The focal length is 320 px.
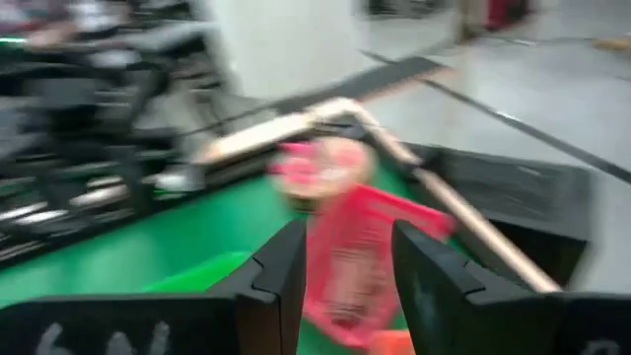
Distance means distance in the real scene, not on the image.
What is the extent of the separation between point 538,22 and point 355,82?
184.6 cm

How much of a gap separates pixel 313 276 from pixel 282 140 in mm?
284

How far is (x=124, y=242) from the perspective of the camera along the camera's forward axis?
45.8cm

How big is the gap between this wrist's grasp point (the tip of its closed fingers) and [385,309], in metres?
0.218

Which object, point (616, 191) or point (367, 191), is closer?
point (367, 191)

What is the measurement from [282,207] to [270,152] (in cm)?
13.8

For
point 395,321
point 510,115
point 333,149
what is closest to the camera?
point 395,321

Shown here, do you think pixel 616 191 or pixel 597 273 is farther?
pixel 616 191

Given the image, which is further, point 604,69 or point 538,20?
point 538,20

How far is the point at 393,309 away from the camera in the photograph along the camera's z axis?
294mm

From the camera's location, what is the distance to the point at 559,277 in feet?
2.215

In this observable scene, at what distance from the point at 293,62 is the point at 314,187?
108.91 inches

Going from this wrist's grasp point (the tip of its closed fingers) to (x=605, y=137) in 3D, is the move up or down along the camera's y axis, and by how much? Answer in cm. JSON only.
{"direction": "up", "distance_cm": 22.6}

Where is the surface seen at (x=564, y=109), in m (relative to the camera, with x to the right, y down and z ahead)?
(1.434, -0.402, 1.860)

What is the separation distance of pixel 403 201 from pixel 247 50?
270.7 centimetres

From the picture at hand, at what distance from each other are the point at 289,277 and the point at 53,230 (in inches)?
21.84

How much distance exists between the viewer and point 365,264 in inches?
13.23

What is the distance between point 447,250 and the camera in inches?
3.12

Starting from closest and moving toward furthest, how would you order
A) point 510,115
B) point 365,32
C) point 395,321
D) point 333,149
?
point 395,321
point 333,149
point 510,115
point 365,32

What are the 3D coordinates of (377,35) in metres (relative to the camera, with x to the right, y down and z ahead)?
(0.636, -1.554, 3.492)

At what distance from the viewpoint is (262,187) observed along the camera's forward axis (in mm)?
491

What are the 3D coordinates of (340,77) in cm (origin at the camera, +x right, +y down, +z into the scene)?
(21.0, -96.8, 307.3)

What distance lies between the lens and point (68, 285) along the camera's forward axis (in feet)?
1.348

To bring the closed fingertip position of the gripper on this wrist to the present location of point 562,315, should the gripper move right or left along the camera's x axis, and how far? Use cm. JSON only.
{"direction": "right", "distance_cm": 1.9}

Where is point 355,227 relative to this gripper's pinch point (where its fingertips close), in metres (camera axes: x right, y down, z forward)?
(0.033, 0.038, 0.269)

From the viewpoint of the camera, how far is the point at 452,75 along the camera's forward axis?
2.567 m

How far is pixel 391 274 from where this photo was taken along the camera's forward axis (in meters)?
0.319
